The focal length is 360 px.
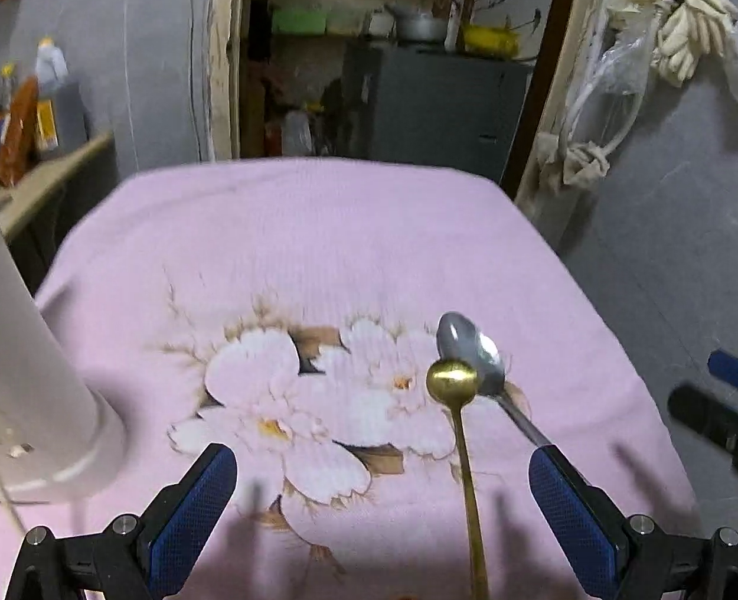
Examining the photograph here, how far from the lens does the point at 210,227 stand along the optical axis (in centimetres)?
27.0

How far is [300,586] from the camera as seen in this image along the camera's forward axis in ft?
0.348

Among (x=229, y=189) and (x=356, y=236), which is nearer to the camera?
(x=356, y=236)

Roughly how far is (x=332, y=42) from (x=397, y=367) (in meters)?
1.856

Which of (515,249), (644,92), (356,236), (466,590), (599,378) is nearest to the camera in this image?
(466,590)

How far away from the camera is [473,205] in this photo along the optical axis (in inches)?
14.34

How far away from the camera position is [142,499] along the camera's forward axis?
4.91 inches

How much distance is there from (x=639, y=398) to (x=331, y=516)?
22.0 cm

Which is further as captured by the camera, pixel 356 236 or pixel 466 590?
pixel 356 236

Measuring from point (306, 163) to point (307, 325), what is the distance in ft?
0.812

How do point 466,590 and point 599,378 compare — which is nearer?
point 466,590

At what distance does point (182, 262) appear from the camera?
0.239 meters

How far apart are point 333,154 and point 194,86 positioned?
3.617 ft

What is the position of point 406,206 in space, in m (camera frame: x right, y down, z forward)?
(0.035, -0.089, 0.337)

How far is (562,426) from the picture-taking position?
17.7 centimetres

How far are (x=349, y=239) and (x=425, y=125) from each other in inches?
35.29

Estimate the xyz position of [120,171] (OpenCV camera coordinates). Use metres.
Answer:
(-0.509, -0.281, 0.588)

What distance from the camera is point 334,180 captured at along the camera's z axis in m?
0.359

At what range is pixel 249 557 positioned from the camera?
113 millimetres

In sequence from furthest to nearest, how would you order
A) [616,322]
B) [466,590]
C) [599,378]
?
[616,322] > [599,378] > [466,590]

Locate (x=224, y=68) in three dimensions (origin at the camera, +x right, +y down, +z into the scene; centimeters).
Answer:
(-26.4, -43.2, 52.9)

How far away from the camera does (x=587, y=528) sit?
60 mm

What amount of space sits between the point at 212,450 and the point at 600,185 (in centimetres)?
91.9
